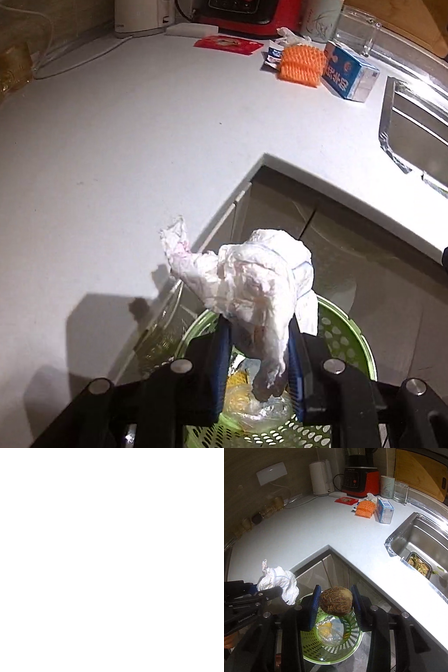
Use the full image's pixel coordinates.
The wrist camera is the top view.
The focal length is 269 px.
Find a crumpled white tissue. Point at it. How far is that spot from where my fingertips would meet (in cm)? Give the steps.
Where the fingertips would meet: at (255, 323), depth: about 13.1 cm
Crumpled white tissue: at (257, 279), depth: about 9.5 cm
Ahead = object depth - fingertip depth = 9.5 - 13.1 = -3.6 cm
Right of the fingertips: about 0.1 cm
Down from the fingertips: about -2.5 cm
Distance = sqrt(ahead^2 + right^2 + down^2) = sqrt((-3.6)^2 + 0.1^2 + (-2.5)^2) = 4.4 cm
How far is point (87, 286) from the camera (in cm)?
16.1
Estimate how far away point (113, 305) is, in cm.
15.9
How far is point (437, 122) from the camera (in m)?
0.49
